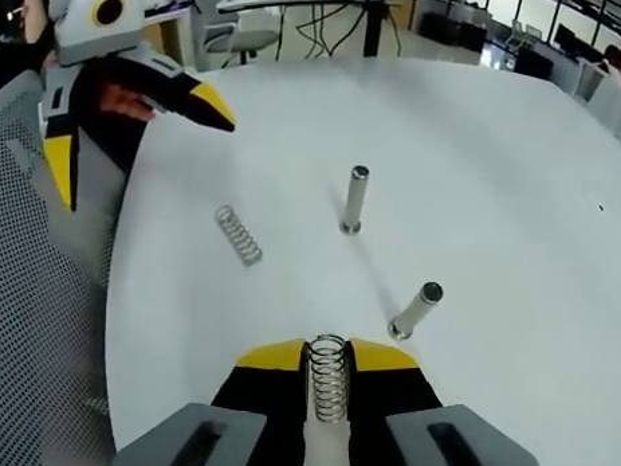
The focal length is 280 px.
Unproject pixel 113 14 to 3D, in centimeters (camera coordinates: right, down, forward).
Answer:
(-15.1, -16.0, 12.5)

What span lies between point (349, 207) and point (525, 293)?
16.6 cm

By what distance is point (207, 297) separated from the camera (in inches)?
7.20

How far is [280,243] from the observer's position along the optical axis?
0.213 meters

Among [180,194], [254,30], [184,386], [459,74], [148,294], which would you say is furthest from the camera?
[254,30]

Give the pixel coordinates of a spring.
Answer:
(329, 376)

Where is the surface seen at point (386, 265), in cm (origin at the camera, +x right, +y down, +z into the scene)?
(5.6, 2.4, 20.2)

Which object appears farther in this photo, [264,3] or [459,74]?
[459,74]

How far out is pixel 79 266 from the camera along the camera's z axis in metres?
0.174

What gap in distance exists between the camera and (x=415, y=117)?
34.3 cm

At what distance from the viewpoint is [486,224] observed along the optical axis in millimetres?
228

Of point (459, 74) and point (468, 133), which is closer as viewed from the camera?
point (468, 133)

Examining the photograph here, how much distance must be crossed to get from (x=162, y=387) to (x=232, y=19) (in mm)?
2318

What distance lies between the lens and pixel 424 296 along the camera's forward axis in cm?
12.6

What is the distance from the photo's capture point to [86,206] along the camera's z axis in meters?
0.200

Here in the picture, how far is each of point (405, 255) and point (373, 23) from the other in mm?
587

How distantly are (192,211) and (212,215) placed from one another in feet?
0.067

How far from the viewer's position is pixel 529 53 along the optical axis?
2.738 meters
